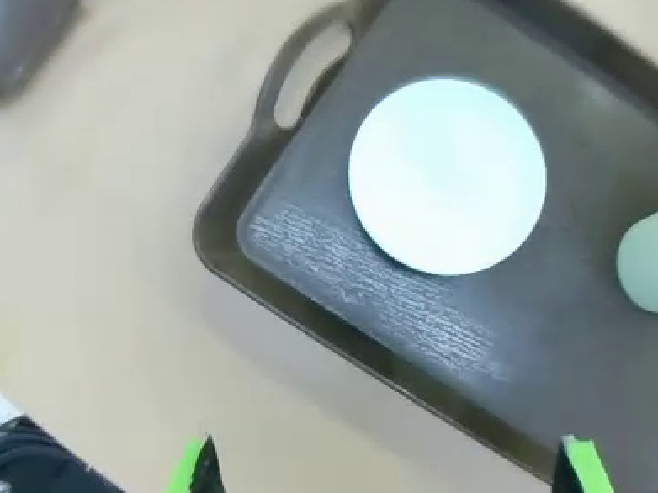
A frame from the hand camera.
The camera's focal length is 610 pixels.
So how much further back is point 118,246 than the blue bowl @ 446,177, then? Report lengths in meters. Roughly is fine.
About 0.06m
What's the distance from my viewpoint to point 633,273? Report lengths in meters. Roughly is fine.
About 0.36m
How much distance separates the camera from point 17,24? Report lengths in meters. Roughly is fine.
About 0.41m
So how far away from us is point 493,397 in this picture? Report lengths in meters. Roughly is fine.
About 0.38m
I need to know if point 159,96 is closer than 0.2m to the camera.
No
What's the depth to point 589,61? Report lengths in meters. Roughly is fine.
About 0.40m
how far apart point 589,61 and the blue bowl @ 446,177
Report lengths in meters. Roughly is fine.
About 0.17m
